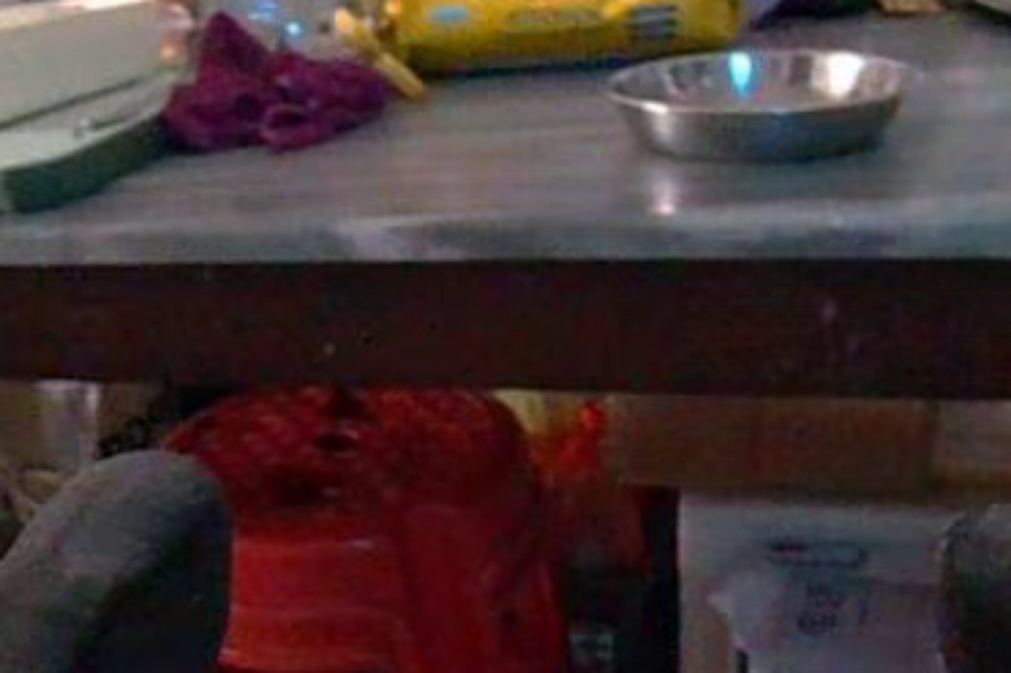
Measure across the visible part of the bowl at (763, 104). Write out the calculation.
Actual size: about 12.9 cm
Endpoints: (617, 104), (897, 104)
Size in pixels = 897 - 617 = 280 px
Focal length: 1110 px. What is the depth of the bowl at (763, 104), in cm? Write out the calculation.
Distance from the camera = focal length * actual size / size in pixels = 1110 * 12.9 / 280 = 51.1 cm
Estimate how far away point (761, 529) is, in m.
1.028
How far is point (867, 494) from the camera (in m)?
1.017
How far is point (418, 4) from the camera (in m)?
0.750
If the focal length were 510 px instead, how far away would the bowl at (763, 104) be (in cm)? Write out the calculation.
Distance from the camera = focal length * actual size / size in pixels = 510 * 12.9 / 280 = 23.5 cm
